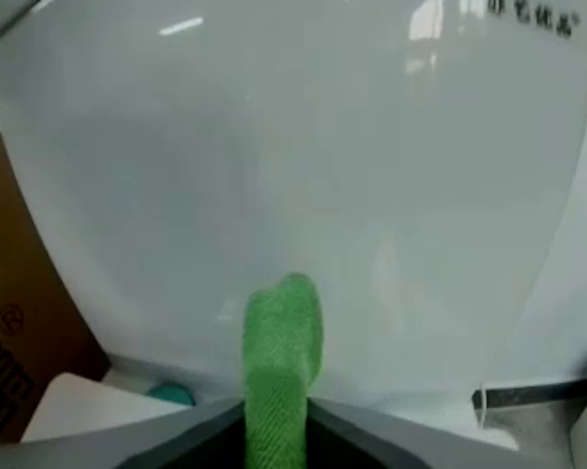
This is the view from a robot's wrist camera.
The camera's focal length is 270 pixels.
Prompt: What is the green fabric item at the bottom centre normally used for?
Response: Wiping or cleaning surfaces

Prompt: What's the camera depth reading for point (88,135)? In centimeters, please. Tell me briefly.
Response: Around 12.3 cm.

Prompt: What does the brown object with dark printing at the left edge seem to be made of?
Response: Cardboard

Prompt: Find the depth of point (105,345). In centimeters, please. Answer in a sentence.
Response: It's roughly 20.9 cm from the lens.

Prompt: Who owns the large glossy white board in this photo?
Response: The photo can't tell us who owns the board.

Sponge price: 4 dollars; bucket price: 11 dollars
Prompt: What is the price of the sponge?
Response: The sponge costs 4 dollars.

